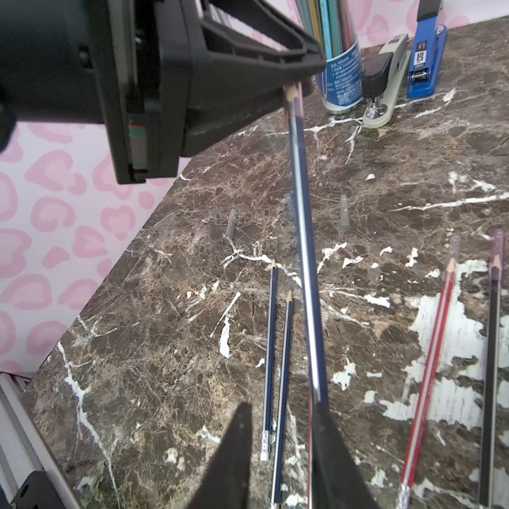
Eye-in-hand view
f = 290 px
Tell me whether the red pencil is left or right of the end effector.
right
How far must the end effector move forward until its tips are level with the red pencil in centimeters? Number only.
5.1
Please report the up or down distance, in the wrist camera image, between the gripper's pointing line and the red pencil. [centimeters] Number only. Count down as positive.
+10.6
